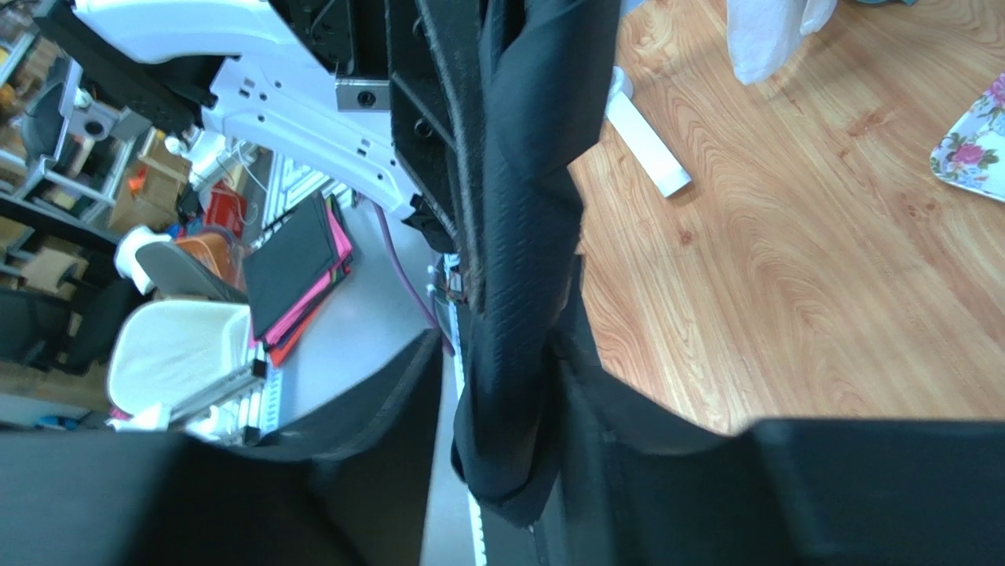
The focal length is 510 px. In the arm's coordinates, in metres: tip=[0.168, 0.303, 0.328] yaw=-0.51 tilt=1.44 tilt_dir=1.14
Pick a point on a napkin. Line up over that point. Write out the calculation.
Napkin: pixel (771, 37)
Going straight down, the gripper lands at: (731, 482)
Offset right in the image ≈ 0.126 m
Offset up in the image ≈ 0.332 m
Image right, in the arm's axes = (cos(yaw), sin(yaw)) = (cos(-0.51), sin(-0.51)) = (0.873, -0.488)
Image up, in the arm's axes = (-sin(yaw), cos(yaw)) = (0.488, 0.873)
Move = offset right * image right + offset up * image up = 0.126 * (0.873, -0.488) + 0.332 * (0.488, 0.873) = (0.272, 0.228) m
Goal = tip + move = (0.168, 0.303) + (0.272, 0.228) = (0.440, 0.531) m
Distance to move = sqrt(0.272^2 + 0.228^2) = 0.355 m
Lined up to begin with (within 0.02 m)? 0.355 >= 0.02, so no
